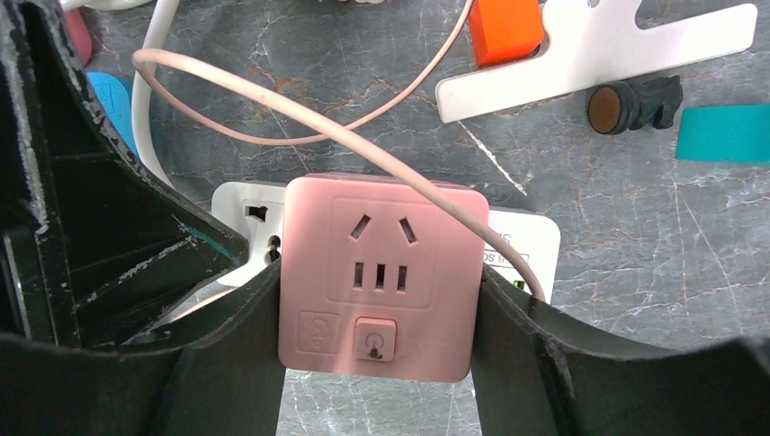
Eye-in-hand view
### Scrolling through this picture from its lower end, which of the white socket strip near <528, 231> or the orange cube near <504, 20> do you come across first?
the white socket strip

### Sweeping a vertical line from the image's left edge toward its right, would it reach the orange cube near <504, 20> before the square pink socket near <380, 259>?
no

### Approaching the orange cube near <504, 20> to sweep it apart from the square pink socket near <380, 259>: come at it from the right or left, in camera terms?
left

